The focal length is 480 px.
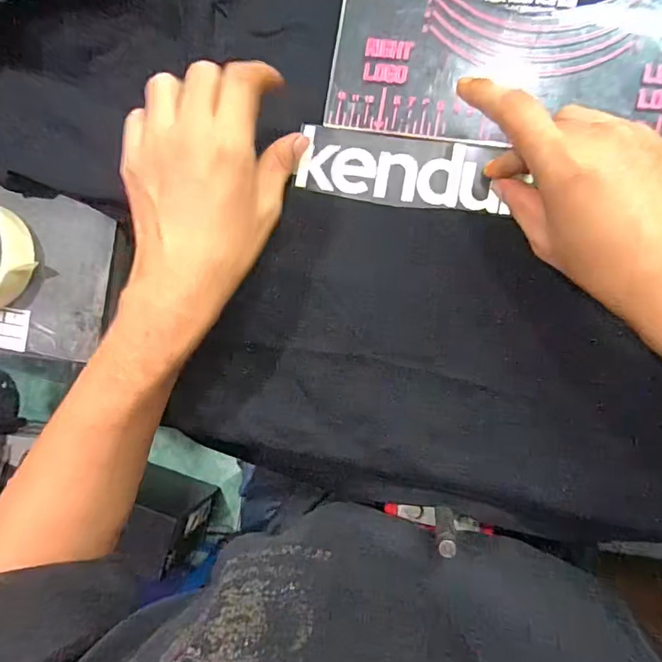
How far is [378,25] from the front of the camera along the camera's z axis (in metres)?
0.331

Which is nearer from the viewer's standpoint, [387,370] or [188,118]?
[188,118]

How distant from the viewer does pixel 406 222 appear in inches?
13.04

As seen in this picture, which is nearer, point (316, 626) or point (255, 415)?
point (316, 626)

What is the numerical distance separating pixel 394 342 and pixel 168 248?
0.156m

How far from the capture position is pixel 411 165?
330 millimetres

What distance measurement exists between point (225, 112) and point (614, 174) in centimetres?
20.6

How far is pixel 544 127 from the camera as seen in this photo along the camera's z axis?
229mm

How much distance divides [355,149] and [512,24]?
0.135 m

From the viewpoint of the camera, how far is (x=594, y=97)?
30.4 cm

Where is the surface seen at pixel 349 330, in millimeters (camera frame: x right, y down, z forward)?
(14, -1, 337)

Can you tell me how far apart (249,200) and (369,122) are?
0.113 meters

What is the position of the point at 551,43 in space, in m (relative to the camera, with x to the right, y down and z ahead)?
(0.149, -0.194, 0.312)

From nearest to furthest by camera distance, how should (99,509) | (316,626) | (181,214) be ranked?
(316,626) < (181,214) < (99,509)

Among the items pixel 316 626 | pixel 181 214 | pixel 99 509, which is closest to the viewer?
pixel 316 626

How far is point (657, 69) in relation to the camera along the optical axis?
295 mm

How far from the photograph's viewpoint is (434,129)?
1.065ft

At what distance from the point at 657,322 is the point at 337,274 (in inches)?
7.61

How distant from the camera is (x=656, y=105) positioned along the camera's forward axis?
11.65 inches

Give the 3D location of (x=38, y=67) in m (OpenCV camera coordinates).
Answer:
(-0.212, -0.192, 0.361)

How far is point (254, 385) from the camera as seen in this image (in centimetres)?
35.0

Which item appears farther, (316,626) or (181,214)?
(181,214)

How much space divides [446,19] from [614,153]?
175 mm
